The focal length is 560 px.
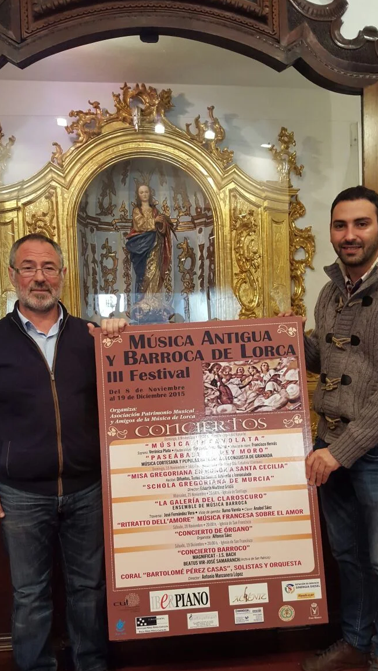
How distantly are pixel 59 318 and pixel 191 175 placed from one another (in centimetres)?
155

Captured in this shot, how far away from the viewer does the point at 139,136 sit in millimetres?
3027

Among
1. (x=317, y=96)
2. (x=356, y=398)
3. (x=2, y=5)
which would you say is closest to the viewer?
(x=356, y=398)

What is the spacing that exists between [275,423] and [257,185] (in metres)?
1.67

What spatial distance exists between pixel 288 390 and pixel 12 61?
1.57 meters

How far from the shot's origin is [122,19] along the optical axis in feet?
6.85

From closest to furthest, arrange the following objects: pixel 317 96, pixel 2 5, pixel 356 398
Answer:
pixel 356 398
pixel 2 5
pixel 317 96

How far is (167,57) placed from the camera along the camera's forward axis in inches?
110

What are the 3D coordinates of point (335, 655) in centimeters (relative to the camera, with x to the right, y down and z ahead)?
(50, 110, 189)

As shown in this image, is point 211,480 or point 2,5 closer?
point 211,480

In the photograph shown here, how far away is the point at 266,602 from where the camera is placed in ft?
5.63

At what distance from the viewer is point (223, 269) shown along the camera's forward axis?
9.95 ft

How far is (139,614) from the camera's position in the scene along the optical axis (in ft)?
5.56

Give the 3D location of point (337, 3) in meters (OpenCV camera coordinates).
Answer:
(0.58, -1.29, 2.22)

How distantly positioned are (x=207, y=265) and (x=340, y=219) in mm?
1376

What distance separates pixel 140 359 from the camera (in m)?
1.77

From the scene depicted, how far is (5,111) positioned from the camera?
2.85 meters

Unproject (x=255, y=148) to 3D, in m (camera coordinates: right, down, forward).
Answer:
(0.36, -1.01, 3.04)

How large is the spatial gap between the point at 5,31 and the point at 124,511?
68.8 inches

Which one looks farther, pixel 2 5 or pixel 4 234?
pixel 4 234

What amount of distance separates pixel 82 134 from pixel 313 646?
262 cm

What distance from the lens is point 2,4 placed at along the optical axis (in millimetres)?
2071

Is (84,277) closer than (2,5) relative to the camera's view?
No
